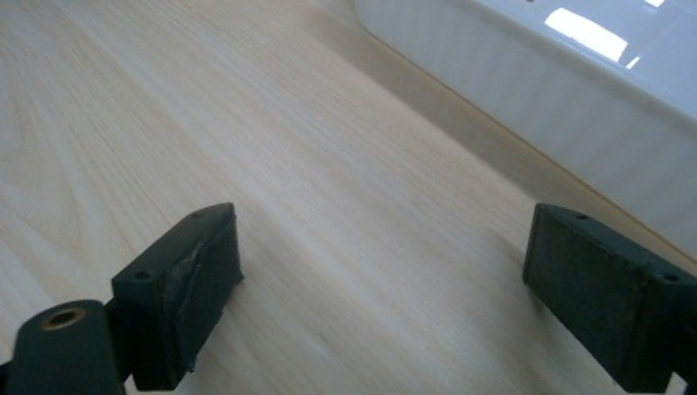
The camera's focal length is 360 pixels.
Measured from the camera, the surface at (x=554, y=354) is 9.5 centimetres away.
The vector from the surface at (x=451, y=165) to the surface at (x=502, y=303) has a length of 5.5 centimetres.
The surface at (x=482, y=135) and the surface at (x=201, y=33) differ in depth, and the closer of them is the surface at (x=482, y=135).
